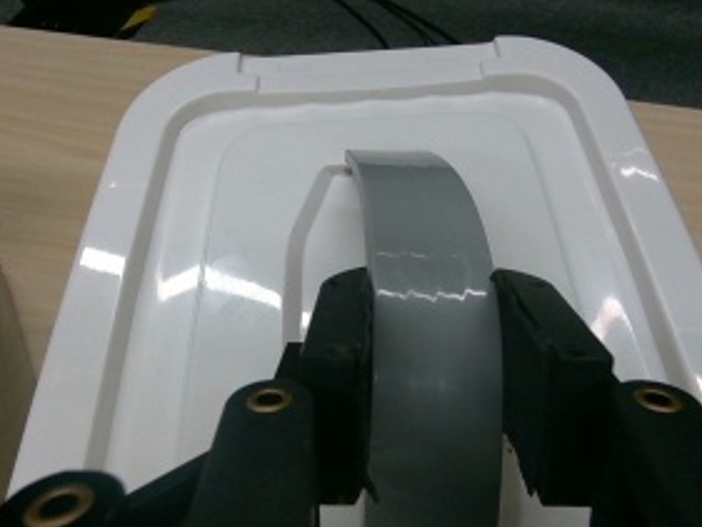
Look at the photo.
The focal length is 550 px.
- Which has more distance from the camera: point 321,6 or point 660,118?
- Point 321,6
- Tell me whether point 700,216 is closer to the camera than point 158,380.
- Nope
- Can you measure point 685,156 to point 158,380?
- Approximately 32.1 cm
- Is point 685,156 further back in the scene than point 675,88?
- Nope
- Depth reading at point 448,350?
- Approximately 9.2 cm
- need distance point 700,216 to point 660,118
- Approximately 8.0 cm
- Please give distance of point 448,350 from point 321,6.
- Approximately 160.6 cm
